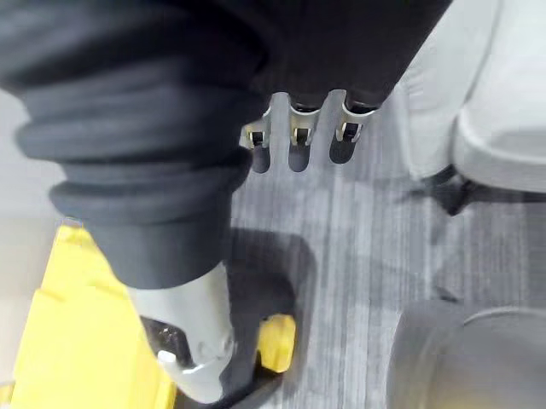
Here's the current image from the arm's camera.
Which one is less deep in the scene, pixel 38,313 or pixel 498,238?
pixel 38,313
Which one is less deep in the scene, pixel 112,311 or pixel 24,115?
pixel 112,311
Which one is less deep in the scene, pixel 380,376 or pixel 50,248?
pixel 50,248
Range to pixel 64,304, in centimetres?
around 35.2 cm
